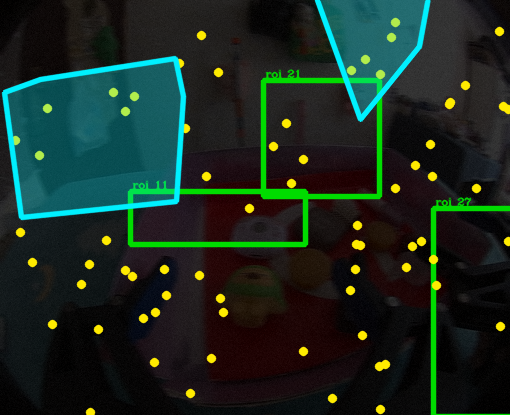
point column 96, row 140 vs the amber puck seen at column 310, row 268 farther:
Point column 96, row 140.
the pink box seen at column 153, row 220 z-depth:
14.1cm.
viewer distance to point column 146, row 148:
114.9cm.
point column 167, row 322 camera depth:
11.9cm.
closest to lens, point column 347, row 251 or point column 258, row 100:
Point column 347, row 251.
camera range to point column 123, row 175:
33.3cm.
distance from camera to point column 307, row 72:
93.7cm.
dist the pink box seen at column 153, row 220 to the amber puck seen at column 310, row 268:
13.1cm.
